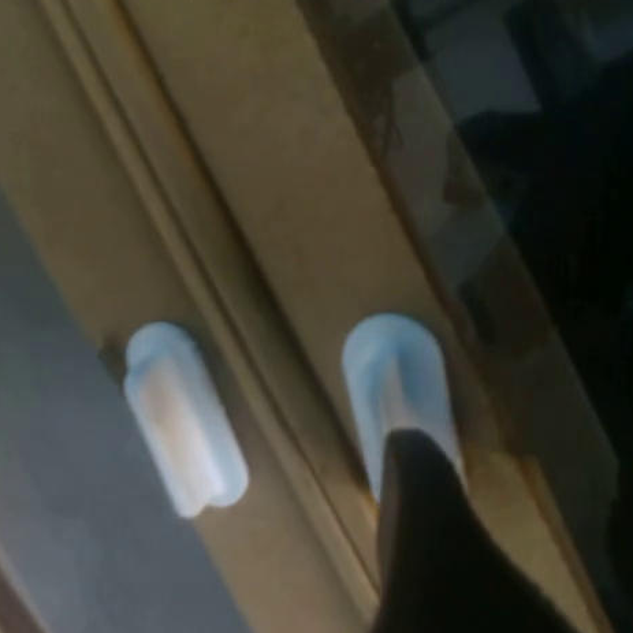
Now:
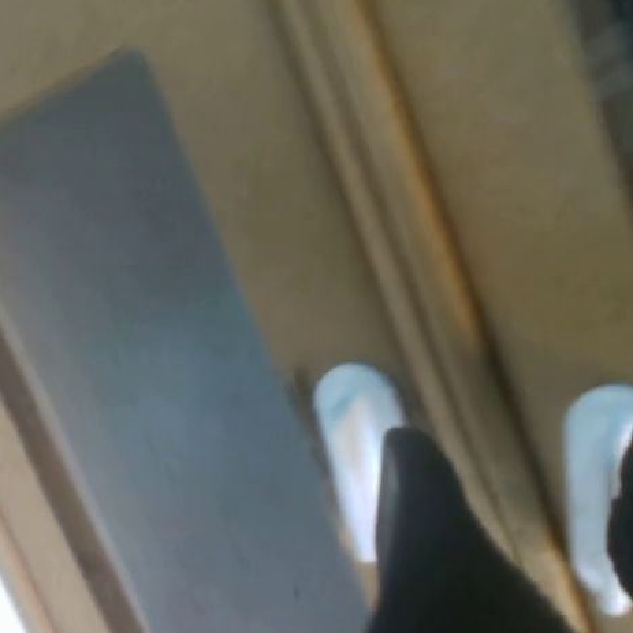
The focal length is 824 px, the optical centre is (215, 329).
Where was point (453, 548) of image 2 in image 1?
on the gripper
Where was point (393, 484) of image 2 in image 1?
on the gripper
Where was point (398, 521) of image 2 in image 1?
on the gripper
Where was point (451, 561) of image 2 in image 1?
on the gripper
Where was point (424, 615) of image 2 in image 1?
on the gripper
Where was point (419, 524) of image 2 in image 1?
on the gripper
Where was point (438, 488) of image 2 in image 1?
on the gripper
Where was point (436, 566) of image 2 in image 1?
on the gripper
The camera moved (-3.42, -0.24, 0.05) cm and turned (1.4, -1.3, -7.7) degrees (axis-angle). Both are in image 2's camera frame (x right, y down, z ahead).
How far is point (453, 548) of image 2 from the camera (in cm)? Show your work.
Same point in image 1: it moves with the camera, so can't triangulate
Depth by eye ≈ 7.2 cm
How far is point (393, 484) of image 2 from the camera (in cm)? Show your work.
Same point in image 1: it moves with the camera, so can't triangulate
Depth by eye ≈ 10.3 cm
